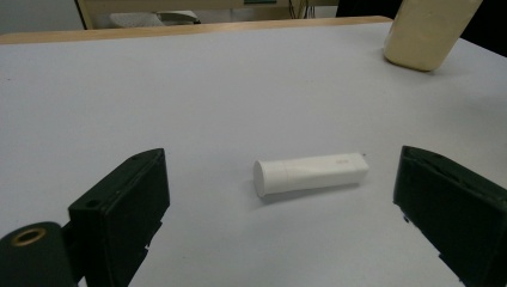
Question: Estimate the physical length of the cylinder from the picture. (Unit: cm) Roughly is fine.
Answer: 9

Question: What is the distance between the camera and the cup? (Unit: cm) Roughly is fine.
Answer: 35

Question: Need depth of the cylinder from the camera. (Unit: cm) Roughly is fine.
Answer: 19

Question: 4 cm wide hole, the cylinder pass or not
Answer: yep

